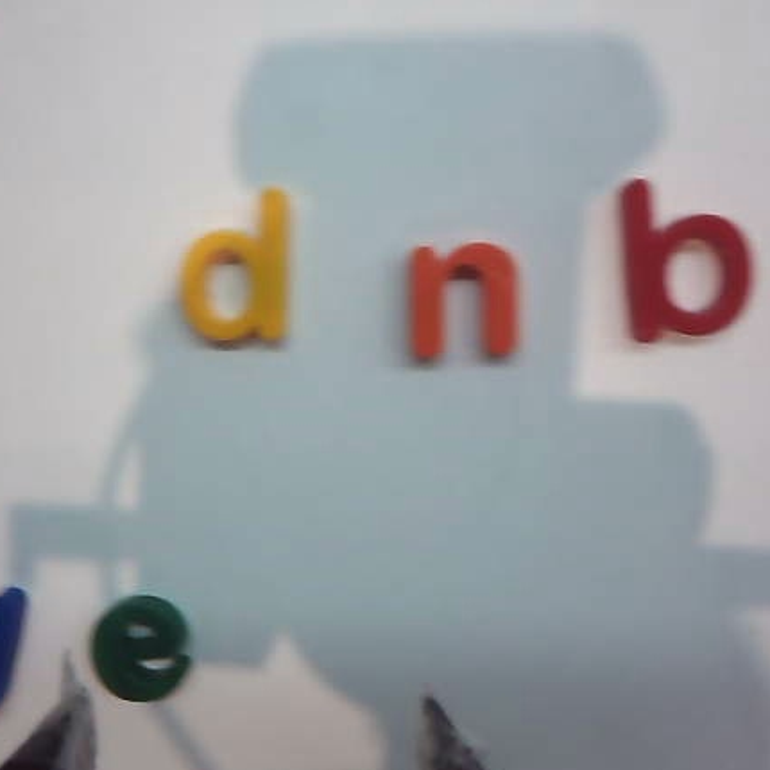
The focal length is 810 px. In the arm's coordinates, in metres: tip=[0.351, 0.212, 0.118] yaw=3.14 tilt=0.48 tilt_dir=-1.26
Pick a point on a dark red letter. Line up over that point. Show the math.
Dark red letter: at (650, 248)
Spot straight below the gripper: (356, 525)
Offset right in the image ≈ 0.058 m
Offset up in the image ≈ 0.060 m
Image right, in the arm's axes = (cos(yaw), sin(yaw)) = (cos(3.14), sin(3.14)) = (-1.000, 0.002)
Image up, in the arm's axes = (-sin(yaw), cos(yaw)) = (-0.002, -1.000)
Move = offset right × image right + offset up × image up = 0.058 × (-1.000, 0.002) + 0.060 × (-0.002, -1.000) = (-0.058, -0.060) m
New position = tip + move = (0.351, 0.212) + (-0.058, -0.060) = (0.293, 0.152) m
Distance to move = √((-0.058)² + (-0.060)²) = 0.083 m
Already lined up (within 0.02 m)? 0.083 ≥ 0.02, so no
